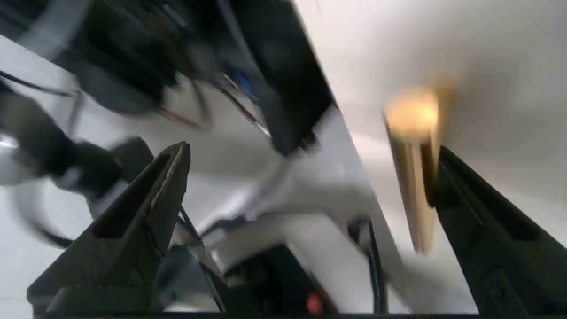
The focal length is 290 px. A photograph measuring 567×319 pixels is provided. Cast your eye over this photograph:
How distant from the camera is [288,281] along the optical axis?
0.554 meters

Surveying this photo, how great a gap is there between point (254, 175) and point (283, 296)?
48.0cm

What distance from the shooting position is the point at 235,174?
921 mm

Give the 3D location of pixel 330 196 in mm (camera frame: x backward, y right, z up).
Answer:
(-832, 141, -110)

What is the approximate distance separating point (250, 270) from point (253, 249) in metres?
0.045

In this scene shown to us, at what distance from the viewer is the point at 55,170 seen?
460mm

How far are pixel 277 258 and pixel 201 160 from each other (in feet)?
1.290

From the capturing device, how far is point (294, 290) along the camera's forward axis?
1.803 feet

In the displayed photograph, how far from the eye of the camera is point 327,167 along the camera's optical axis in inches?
34.13

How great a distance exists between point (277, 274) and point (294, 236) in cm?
8.5

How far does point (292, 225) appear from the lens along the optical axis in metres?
0.617

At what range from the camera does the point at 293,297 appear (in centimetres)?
54.5

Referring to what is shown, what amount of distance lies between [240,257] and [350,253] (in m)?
0.224

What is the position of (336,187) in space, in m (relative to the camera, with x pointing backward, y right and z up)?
(-0.831, 0.156, -0.084)

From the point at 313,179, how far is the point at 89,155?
579mm

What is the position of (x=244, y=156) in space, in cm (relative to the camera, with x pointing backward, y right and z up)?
(-88.3, -11.3, 0.5)

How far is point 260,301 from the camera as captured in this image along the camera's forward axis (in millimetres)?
513

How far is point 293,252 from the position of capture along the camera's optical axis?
0.588 metres
